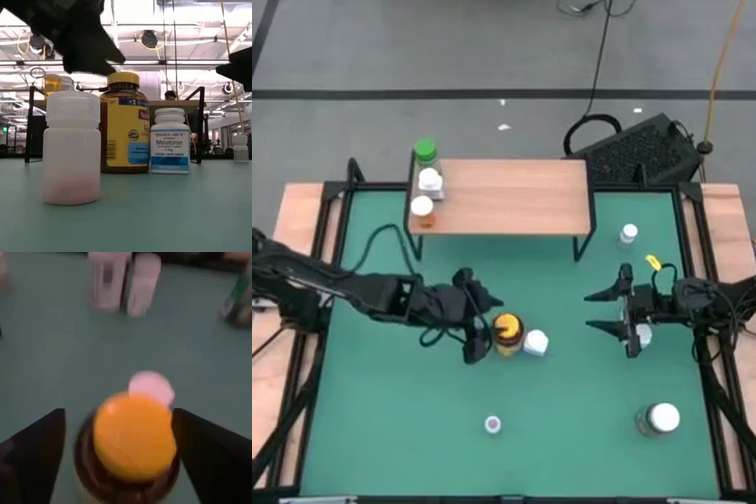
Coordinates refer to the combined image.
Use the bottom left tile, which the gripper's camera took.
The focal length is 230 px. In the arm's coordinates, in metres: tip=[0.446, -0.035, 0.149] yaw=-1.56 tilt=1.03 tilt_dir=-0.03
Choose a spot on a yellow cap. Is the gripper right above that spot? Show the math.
Yellow cap: at (135, 435)
Going straight down, the gripper lands at: (114, 438)
Gap right in the image ≈ 0.013 m
Gap up in the image ≈ 0.002 m
Image right, in the arm's axes = (cos(yaw), sin(yaw)) = (cos(-1.56), sin(-1.56)) = (0.011, -1.000)
Image up, in the arm's axes = (-sin(yaw), cos(yaw)) = (1.000, 0.011)
Move = gap right · image right + gap up · image up = 0.013 · (0.011, -1.000) + 0.002 · (1.000, 0.011) = (0.002, -0.013) m
Goal = tip + move = (0.446, -0.035) + (0.002, -0.013) = (0.448, -0.048) m
Length of the move = √(0.002² + (-0.013)²) = 0.013 m
Lined up (within 0.02 m)? 0.013 < 0.02, so yes
